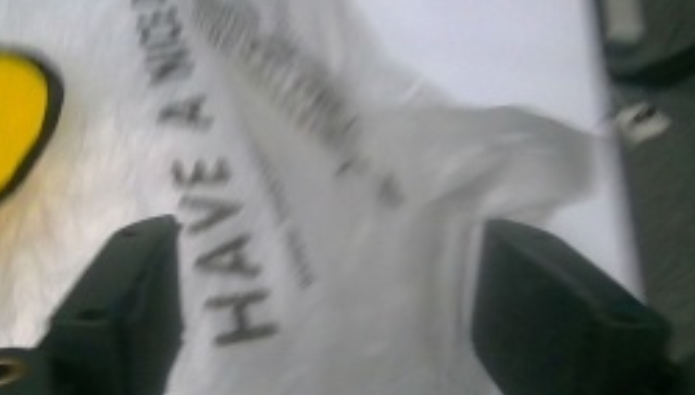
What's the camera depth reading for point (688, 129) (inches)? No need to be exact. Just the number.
50

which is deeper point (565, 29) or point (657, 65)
point (657, 65)

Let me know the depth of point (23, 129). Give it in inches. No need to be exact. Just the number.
7

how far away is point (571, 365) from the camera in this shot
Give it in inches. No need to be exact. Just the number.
3

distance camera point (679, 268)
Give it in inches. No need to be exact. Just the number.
42

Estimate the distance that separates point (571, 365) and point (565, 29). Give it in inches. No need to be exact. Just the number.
7

